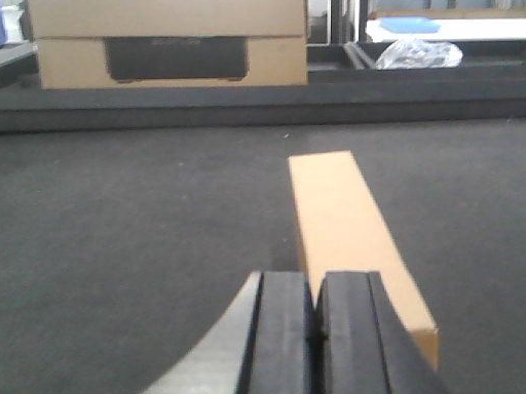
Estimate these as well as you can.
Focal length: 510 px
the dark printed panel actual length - 24.2 cm
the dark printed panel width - 7.2 cm
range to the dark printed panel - 90.6 cm
